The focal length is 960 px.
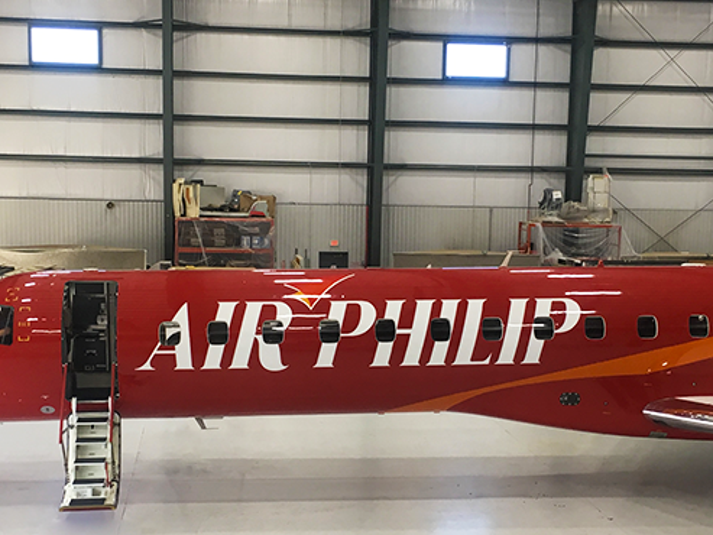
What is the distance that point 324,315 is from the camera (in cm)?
1168

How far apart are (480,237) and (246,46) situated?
26.3ft

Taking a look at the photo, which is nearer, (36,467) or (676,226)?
(36,467)

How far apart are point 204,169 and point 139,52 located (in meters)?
3.32

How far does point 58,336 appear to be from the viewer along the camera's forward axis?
11.5m

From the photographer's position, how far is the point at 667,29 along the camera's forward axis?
26.7 metres

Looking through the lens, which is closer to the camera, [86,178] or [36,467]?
[36,467]

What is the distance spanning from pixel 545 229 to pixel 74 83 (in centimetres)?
1257

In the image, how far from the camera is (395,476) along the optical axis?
41.4 ft

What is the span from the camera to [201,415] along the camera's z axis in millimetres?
11920

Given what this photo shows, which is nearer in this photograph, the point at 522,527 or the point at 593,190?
the point at 522,527

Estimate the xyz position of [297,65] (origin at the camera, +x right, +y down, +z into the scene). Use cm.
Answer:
(-153, -524, 2583)

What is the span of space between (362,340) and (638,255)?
55.5 feet

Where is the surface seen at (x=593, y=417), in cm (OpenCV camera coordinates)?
(299, 189, 1193)

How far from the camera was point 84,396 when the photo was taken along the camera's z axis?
11531 mm

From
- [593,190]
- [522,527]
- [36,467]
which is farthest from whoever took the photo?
[593,190]

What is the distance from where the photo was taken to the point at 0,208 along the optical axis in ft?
83.1

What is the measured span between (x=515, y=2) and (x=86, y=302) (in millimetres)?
18171

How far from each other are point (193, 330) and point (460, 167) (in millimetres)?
16124

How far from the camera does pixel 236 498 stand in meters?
11.7

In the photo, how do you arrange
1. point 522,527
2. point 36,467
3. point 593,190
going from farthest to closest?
1. point 593,190
2. point 36,467
3. point 522,527

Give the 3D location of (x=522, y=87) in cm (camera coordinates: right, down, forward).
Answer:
(453, -485, 2649)

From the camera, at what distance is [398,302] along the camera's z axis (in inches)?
465
